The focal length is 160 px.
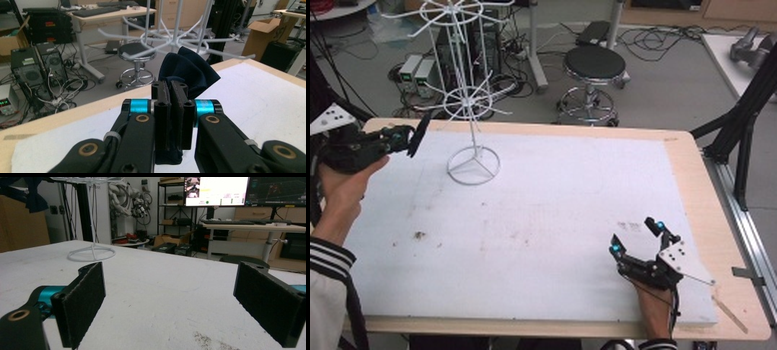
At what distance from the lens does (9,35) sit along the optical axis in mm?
1810

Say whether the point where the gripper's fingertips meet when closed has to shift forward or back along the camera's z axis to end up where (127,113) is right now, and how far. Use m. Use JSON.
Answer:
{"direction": "back", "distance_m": 0.029}

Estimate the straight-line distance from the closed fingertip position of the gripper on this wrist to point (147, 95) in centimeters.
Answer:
36.0

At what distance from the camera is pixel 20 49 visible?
4.348 feet

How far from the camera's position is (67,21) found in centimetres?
226.4

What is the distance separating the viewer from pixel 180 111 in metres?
0.081

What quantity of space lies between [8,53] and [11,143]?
2025 millimetres

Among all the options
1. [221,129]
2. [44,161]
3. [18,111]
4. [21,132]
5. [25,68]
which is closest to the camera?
[221,129]

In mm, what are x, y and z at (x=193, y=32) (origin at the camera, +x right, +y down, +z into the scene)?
(633, -866, 2481)

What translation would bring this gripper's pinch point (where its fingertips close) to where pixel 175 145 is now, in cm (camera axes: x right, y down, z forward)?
(0.3, 2.6, -2.5)

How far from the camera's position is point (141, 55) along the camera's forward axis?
1.204m

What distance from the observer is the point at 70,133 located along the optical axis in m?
0.333

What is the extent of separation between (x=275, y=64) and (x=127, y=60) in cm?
185.2

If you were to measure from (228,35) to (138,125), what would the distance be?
163.6 centimetres

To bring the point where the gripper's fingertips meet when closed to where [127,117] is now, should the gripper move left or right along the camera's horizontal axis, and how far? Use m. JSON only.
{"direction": "left", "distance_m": 0.023}

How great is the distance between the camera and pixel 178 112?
0.084 metres

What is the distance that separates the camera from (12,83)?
1503 millimetres

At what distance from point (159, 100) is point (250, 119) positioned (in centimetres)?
40.1

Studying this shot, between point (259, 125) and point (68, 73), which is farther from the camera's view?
point (68, 73)

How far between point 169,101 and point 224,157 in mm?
41

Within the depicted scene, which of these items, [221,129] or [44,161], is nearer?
[221,129]

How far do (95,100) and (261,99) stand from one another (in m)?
1.255

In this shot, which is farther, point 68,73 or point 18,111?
point 68,73

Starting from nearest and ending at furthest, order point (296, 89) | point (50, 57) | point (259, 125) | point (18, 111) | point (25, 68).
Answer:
point (259, 125) → point (296, 89) → point (25, 68) → point (18, 111) → point (50, 57)

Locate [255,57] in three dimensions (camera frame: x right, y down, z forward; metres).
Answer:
(1.410, -0.403, 2.137)

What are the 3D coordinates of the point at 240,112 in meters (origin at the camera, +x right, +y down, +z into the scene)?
(0.231, 0.069, 0.412)

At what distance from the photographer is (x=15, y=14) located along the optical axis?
196.1 centimetres
